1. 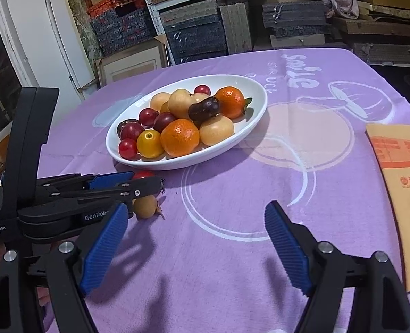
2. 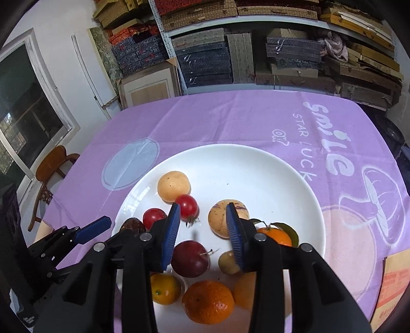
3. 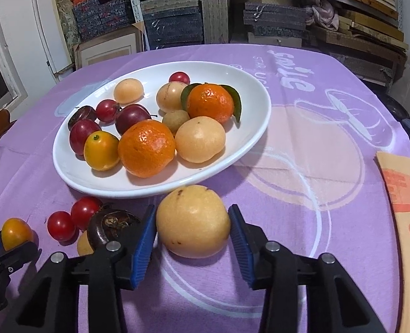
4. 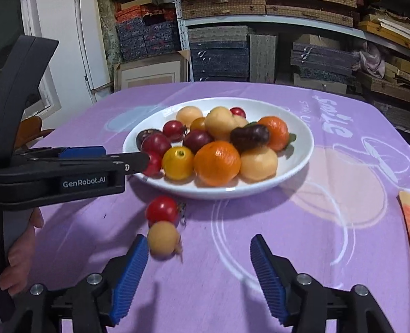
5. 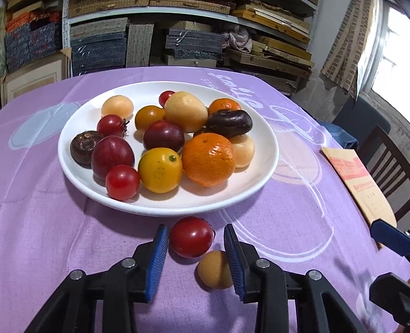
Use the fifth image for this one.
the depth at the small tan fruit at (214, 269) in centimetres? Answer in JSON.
{"estimate_cm": 10.1}

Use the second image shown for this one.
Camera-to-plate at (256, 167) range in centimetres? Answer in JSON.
{"estimate_cm": 20.7}

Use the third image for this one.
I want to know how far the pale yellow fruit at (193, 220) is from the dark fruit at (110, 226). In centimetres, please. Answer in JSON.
{"estimate_cm": 5.4}

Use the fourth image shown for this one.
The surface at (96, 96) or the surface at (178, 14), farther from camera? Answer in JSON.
{"estimate": "surface at (96, 96)"}

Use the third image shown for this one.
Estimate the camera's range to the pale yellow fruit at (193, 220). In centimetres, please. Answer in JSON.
{"estimate_cm": 9.7}

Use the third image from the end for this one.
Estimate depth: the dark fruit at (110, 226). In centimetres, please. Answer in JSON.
{"estimate_cm": 10.6}

